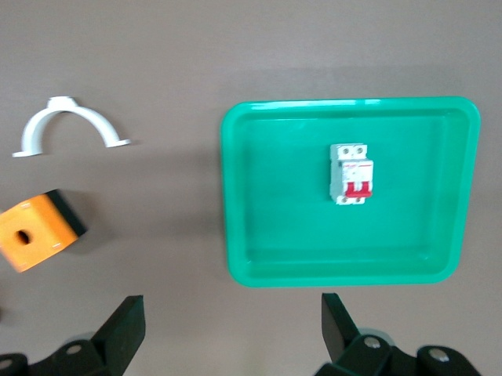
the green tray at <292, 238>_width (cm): 33
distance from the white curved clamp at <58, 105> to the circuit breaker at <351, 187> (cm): 39
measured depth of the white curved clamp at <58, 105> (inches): 16
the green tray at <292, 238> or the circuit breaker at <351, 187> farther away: green tray
